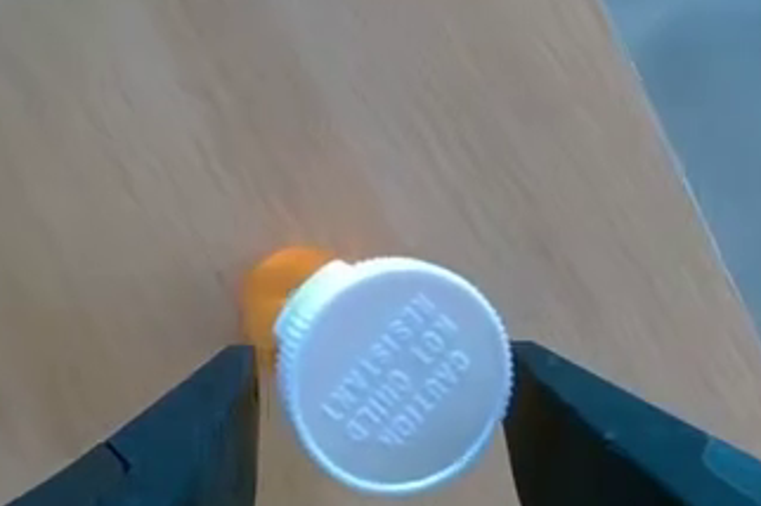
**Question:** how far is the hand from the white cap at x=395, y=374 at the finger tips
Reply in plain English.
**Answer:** My estimate: 2.3 cm.

